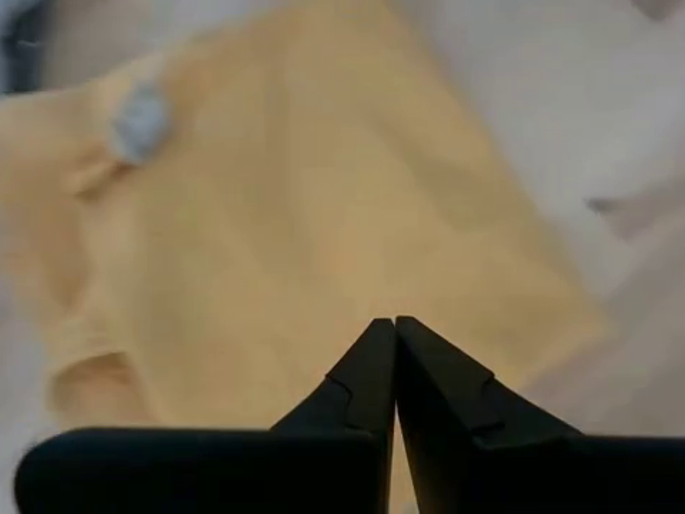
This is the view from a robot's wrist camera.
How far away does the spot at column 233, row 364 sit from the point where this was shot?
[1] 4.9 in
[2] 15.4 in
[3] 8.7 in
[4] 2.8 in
3
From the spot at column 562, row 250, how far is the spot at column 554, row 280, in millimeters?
17 mm
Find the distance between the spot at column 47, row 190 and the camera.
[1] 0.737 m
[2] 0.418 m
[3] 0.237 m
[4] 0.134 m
3
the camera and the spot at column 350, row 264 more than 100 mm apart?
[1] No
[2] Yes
2
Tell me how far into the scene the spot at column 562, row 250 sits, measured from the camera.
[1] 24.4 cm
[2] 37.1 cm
1
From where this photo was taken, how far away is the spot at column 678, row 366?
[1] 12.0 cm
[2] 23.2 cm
2
